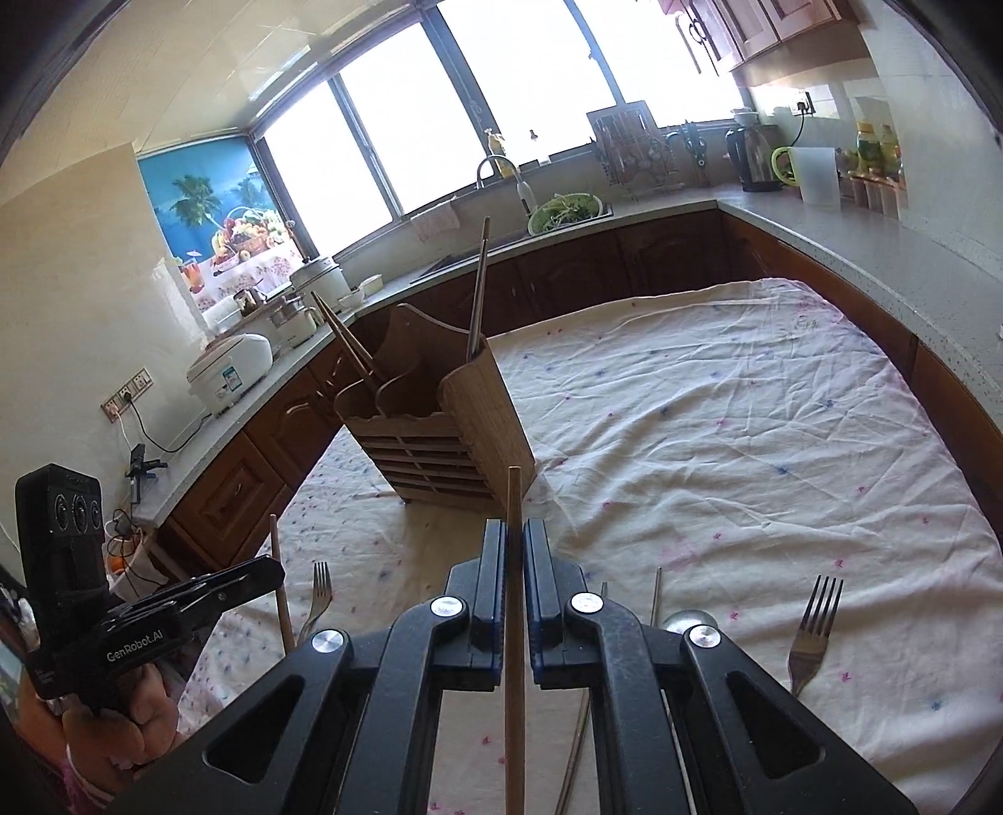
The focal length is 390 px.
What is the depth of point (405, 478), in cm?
36.7
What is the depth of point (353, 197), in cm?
184.7
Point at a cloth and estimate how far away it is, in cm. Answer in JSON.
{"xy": [729, 437], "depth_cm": 30.0}
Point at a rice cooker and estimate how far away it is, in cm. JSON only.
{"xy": [231, 366], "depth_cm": 109.5}
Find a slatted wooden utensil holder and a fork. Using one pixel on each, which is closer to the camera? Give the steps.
Slatted wooden utensil holder: at (440, 428), depth ≈ 28.4 cm
Fork: at (809, 643), depth ≈ 14.7 cm
Depths: 14.7 < 28.4
Closer to the camera: fork
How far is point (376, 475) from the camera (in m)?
0.474
